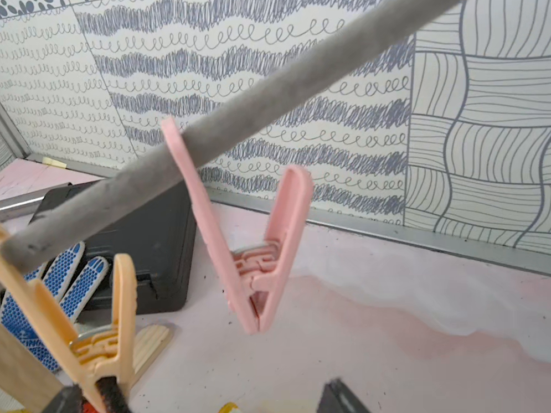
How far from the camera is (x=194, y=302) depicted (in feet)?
1.348

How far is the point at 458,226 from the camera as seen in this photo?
439 mm

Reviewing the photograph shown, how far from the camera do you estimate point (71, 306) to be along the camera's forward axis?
1.206 ft

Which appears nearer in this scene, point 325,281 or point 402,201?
point 325,281

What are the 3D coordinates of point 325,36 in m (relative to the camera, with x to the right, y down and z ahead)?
(0.043, -0.147, 0.355)

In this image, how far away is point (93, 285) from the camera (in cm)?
37.6

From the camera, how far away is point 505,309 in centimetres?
37.0

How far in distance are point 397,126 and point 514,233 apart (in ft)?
0.494

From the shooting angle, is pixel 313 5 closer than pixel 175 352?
Yes

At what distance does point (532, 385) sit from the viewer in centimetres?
32.6

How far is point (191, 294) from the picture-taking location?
41.7cm

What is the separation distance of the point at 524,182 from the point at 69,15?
550 mm

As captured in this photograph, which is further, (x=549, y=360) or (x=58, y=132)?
(x=58, y=132)

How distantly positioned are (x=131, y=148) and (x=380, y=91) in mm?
405

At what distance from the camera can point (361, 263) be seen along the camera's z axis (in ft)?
1.382

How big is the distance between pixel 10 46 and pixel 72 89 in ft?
0.462

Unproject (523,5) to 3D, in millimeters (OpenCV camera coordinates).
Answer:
(166, -131, 296)

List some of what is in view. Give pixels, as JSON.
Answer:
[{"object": "hanger", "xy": [188, 143]}]
